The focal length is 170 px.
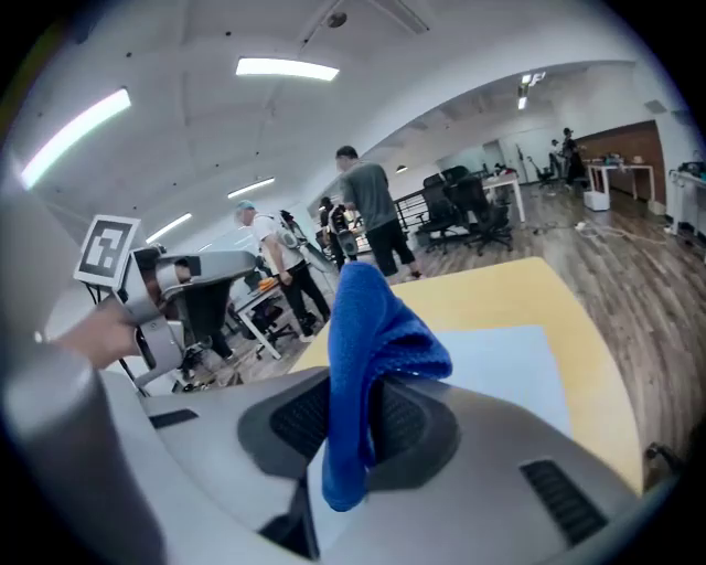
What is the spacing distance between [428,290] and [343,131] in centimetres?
407.6

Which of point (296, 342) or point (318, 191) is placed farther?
point (318, 191)

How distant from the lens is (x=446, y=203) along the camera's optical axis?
89.50 inches

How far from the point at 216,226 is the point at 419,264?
17.076 feet

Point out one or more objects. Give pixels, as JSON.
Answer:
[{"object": "cloth", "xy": [371, 331]}, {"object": "sheet", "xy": [502, 359]}]

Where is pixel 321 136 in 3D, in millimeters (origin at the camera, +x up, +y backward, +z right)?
(3512, -3162, -807)

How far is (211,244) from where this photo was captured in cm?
371.1

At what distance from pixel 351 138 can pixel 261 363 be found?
4.356 metres

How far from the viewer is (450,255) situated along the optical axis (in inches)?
85.67

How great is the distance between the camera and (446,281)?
412mm

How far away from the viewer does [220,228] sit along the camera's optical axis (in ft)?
12.497

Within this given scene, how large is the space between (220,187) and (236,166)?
30.77 inches

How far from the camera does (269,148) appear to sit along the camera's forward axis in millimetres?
3248

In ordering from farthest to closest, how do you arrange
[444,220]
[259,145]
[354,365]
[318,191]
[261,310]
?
[318,191] → [259,145] → [444,220] → [261,310] → [354,365]

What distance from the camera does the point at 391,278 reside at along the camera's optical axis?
243.0 centimetres

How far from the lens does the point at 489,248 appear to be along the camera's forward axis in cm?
181.5

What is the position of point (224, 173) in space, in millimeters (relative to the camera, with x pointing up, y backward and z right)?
(2742, -3063, -3267)

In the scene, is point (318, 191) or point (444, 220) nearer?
point (444, 220)
